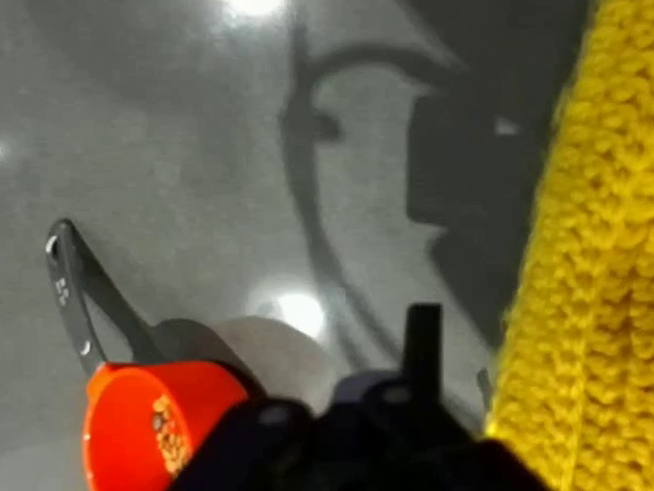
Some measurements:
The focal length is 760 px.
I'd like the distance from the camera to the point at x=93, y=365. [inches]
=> 11.6 inches.
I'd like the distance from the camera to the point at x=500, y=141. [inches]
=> 8.7 inches.
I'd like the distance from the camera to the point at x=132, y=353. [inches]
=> 12.7 inches.
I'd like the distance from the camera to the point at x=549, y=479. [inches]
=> 7.6 inches.
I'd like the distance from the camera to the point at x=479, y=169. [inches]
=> 8.9 inches.
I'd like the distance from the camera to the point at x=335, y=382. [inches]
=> 10.7 inches.
